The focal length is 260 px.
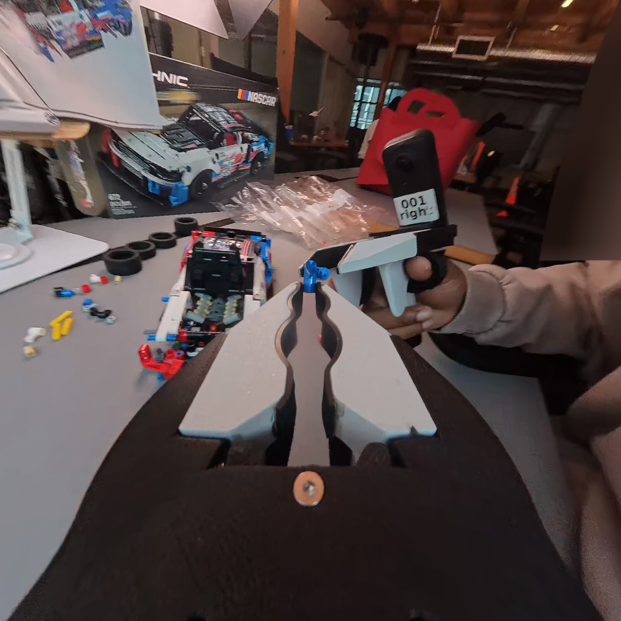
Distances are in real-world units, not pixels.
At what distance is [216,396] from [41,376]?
0.828 ft

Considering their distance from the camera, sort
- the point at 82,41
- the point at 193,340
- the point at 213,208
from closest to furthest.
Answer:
the point at 193,340 → the point at 82,41 → the point at 213,208

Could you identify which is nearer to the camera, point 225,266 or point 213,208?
point 225,266

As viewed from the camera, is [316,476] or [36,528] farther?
[36,528]

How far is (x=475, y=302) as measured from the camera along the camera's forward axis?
25.2 cm

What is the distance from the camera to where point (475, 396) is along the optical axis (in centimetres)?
27.3

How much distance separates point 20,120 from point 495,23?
7226 mm

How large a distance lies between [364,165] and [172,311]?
3.142ft

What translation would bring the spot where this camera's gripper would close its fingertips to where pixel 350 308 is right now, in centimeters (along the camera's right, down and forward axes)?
(1.7, 1.4, -4.2)

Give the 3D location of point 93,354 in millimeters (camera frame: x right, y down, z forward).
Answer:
(-206, 41, 247)

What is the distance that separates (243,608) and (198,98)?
0.67m

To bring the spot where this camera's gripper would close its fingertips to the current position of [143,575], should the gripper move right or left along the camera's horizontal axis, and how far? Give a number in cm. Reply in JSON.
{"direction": "left", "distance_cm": 2.6}

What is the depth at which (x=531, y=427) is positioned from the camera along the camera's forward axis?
25.1 centimetres

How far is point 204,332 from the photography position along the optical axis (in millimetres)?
241

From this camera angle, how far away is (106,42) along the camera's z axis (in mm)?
379

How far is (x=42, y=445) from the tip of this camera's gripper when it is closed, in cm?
21.6

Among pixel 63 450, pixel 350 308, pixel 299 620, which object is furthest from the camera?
pixel 63 450

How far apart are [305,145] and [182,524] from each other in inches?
134.79

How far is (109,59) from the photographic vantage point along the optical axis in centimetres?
38.7

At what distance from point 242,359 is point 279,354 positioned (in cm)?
1.2

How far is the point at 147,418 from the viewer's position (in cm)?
6.7

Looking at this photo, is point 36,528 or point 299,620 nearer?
point 299,620

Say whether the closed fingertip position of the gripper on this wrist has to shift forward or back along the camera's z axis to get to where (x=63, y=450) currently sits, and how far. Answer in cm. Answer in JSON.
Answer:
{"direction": "forward", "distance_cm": 2.7}

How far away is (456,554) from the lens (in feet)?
0.14

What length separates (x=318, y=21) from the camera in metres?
4.65

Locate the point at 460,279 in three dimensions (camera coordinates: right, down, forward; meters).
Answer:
(0.139, -0.029, 0.242)

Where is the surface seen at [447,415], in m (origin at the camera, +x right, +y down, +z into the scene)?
(0.036, 0.028, 0.068)
